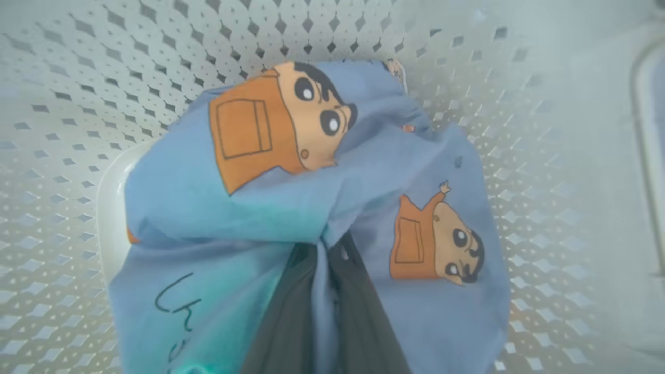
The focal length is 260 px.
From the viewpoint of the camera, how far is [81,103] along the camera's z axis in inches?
4.52

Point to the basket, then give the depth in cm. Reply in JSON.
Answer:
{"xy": [78, 78], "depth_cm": 10.2}

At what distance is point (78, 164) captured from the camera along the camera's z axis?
0.465 ft

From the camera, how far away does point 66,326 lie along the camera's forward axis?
0.445 feet

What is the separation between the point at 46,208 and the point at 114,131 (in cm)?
5.4

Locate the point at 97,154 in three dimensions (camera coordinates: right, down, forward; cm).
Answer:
(-13.7, -1.7, 14.7)

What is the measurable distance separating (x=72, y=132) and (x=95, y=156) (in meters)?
0.023

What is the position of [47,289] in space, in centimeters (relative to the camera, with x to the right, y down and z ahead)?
(-14.8, 5.6, 12.7)

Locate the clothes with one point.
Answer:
[249,208]

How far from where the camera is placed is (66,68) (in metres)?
0.096

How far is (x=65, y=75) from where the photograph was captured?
0.099 meters

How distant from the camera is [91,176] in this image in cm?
15.0

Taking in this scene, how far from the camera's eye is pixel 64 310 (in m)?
0.136

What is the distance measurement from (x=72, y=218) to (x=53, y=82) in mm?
84

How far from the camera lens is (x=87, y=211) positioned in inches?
5.91
